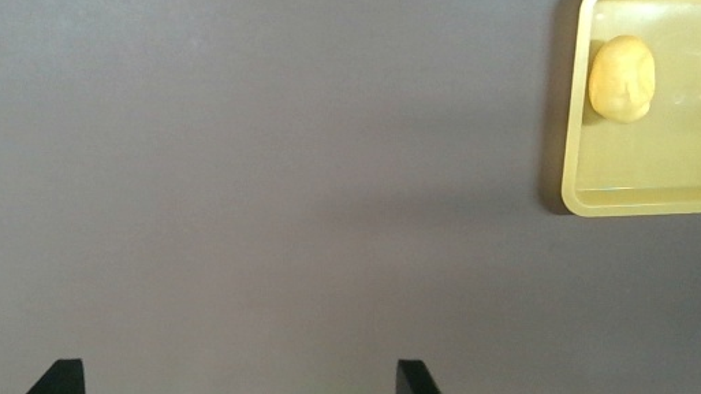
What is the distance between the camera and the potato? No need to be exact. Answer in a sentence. The potato sits about 54 centimeters away.
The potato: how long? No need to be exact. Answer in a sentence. It's 9 centimeters long.
